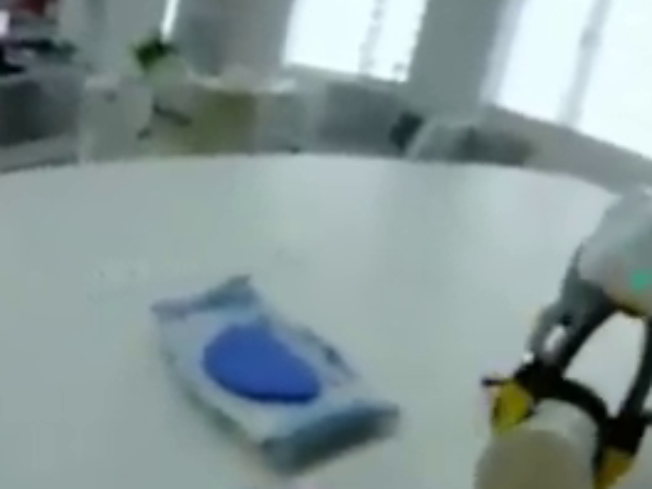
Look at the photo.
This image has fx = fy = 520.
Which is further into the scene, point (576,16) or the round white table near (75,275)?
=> point (576,16)
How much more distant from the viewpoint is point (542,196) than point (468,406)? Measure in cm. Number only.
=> 96.4
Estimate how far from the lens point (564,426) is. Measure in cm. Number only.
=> 25.1
